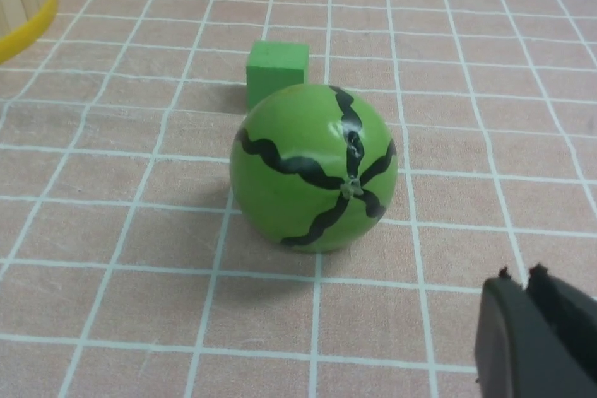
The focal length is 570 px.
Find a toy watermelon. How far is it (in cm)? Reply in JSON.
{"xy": [312, 159], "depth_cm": 22.8}
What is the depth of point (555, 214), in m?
0.304
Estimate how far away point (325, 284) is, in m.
0.267
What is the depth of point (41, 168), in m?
0.321
